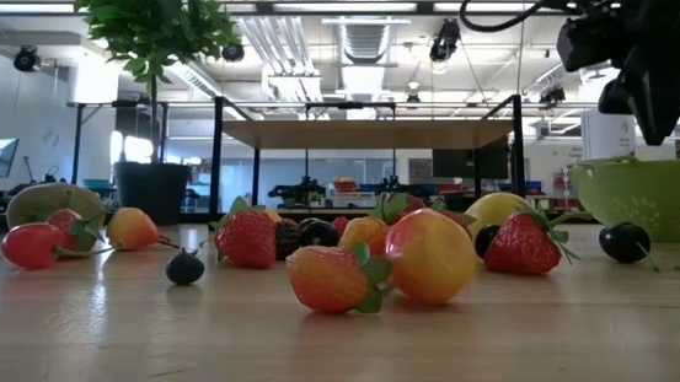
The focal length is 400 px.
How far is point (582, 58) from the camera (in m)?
0.409
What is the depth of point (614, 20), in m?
0.378
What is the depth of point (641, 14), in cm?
32.4
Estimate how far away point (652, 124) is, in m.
0.366
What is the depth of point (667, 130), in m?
0.340
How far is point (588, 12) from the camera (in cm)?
37.3
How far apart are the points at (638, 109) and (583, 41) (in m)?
0.083
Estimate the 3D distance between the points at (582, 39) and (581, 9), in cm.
2.8
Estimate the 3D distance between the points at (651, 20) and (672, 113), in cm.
9.3
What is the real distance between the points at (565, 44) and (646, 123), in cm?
10.6
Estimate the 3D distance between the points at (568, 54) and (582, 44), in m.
0.017
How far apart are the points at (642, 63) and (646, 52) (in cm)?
1.0
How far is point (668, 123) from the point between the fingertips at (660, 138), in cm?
1.6
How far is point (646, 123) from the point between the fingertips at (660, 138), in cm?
2.2
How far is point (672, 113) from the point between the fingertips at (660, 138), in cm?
2.3
